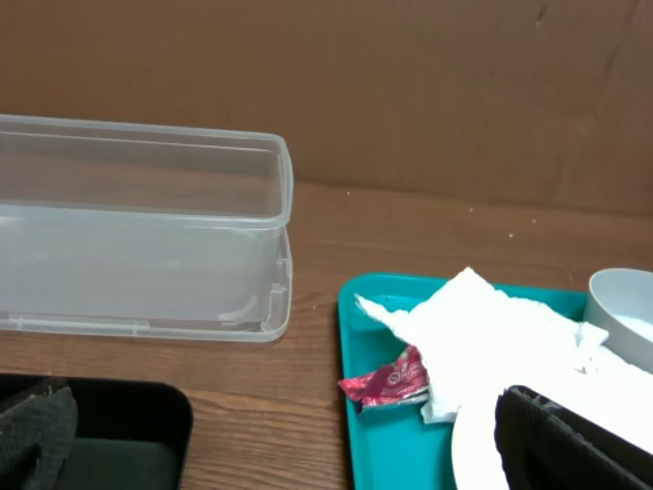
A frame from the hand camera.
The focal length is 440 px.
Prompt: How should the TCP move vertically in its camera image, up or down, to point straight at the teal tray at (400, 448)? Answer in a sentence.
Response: In the gripper's camera frame, the direction toward the teal tray is down.

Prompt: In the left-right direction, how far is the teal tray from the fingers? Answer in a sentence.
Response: In the left-right direction, the teal tray is displaced from the claw by 3 inches to the right.

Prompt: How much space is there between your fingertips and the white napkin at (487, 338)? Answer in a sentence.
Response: From the end effector fingertips to the white napkin it is 11 inches.

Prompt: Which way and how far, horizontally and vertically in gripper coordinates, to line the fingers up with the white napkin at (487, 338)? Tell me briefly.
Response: Go 6 inches to the right and 5 inches down.

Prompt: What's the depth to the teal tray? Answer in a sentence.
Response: The teal tray appears at a camera distance of 11 inches.

